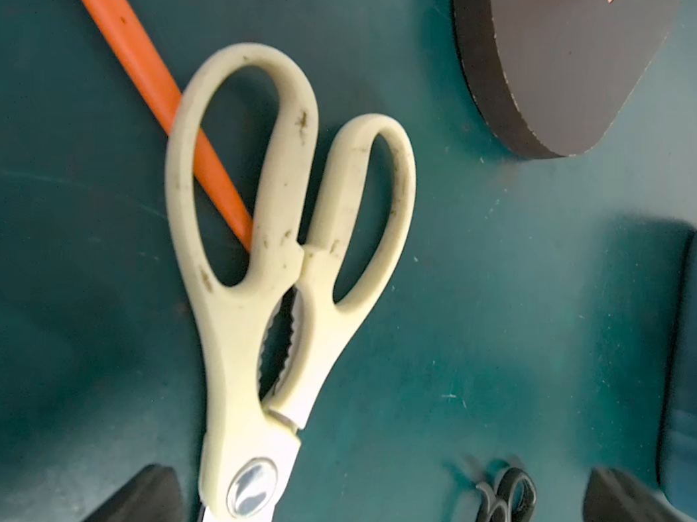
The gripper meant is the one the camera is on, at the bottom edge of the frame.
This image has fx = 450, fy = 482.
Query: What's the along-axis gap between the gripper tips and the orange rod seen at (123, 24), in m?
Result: 0.050 metres.
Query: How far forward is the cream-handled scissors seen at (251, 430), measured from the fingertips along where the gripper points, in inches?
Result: I'd say 0.9 inches.
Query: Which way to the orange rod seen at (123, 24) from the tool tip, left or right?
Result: Easy: left.
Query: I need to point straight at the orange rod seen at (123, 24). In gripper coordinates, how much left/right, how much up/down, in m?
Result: You'd move 0.060 metres left and 0.084 metres up.
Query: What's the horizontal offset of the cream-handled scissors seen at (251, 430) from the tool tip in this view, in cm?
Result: 3.6 centimetres left, more or less.
